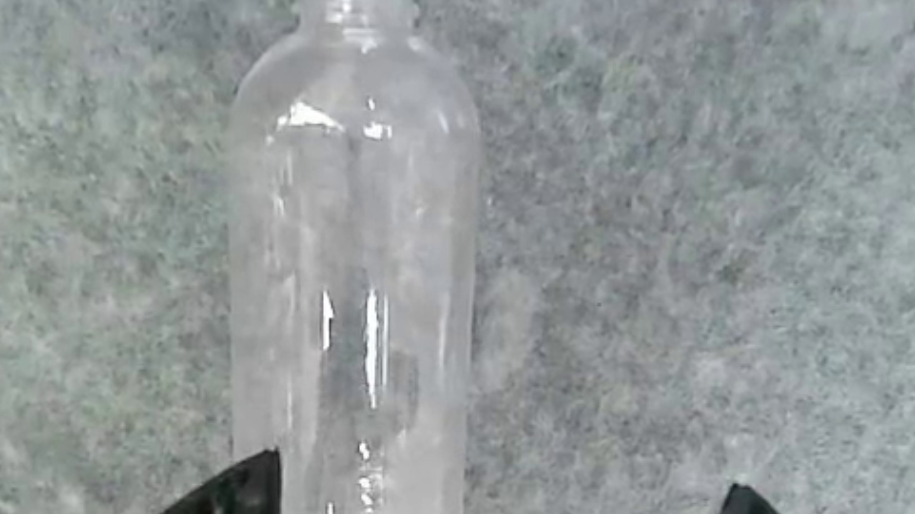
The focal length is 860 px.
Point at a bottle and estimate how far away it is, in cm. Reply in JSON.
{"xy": [352, 126], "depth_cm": 15.9}
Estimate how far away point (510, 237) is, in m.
0.175
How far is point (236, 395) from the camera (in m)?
0.173
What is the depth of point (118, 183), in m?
0.161
